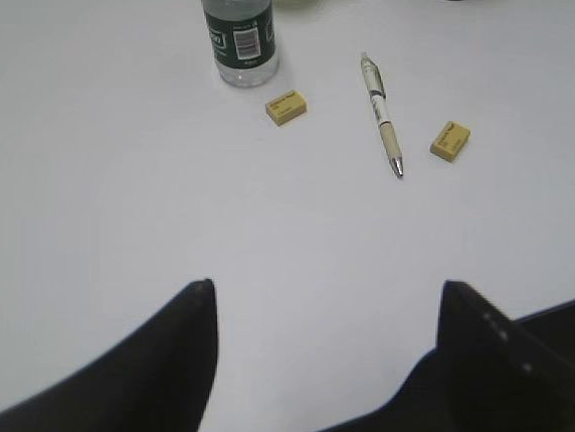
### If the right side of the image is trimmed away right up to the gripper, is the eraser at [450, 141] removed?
Yes

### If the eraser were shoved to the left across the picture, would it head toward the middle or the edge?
The middle

